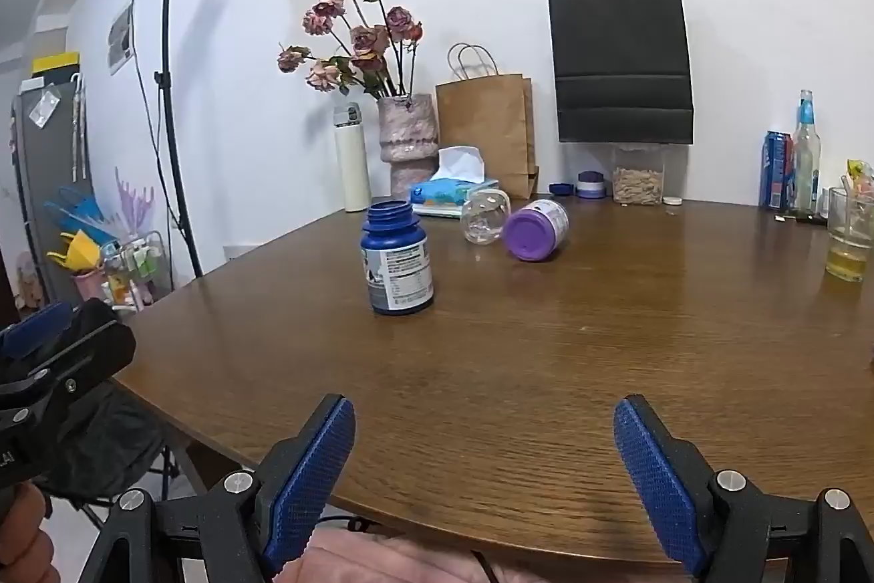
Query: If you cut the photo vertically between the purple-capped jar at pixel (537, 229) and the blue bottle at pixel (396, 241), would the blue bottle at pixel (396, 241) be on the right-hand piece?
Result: No
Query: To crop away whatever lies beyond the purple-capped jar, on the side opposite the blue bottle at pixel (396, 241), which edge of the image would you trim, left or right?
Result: Right
